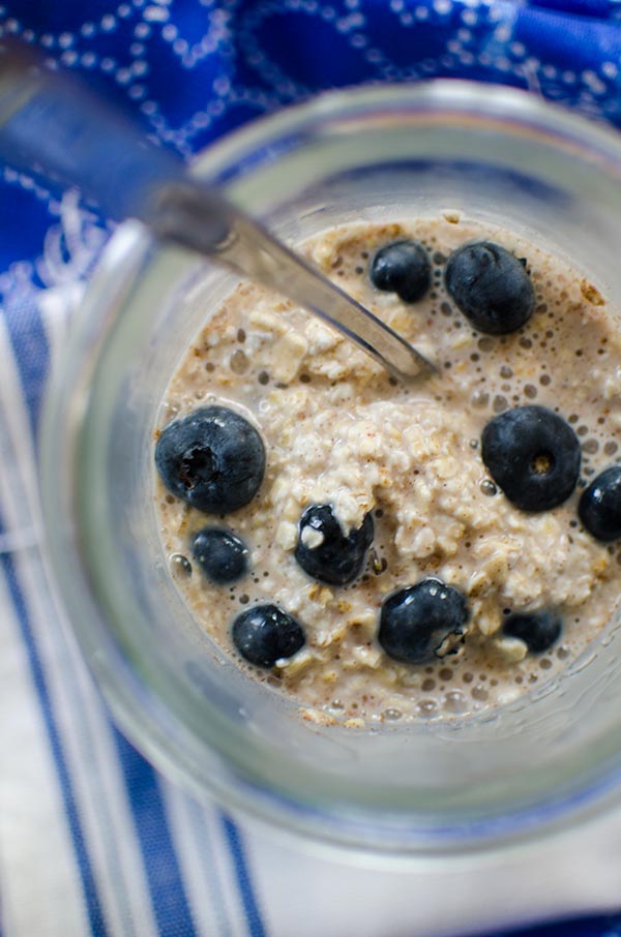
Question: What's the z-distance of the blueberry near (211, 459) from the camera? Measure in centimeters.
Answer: Approximately 24.0 centimeters

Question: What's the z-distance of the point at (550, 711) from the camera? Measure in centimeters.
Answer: Approximately 25.3 centimeters

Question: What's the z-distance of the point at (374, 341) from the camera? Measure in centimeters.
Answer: Approximately 24.3 centimeters

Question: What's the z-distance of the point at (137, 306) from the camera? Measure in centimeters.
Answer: Approximately 22.9 centimeters

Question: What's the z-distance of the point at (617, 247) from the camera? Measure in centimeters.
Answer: Approximately 24.2 centimeters

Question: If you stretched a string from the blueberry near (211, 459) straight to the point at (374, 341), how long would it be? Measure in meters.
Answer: Approximately 0.029 meters

